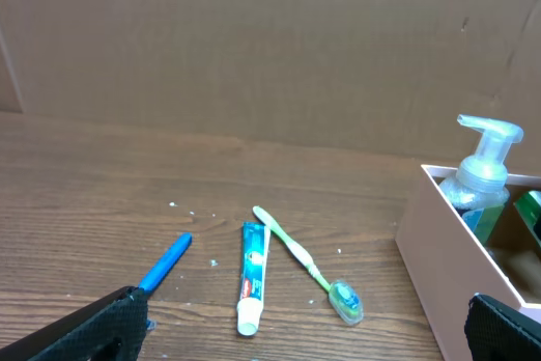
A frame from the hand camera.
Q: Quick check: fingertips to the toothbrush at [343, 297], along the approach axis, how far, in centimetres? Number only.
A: 15.4
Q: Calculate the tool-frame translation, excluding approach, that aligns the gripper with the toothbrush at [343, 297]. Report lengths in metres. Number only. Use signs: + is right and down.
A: (0.034, 0.146)
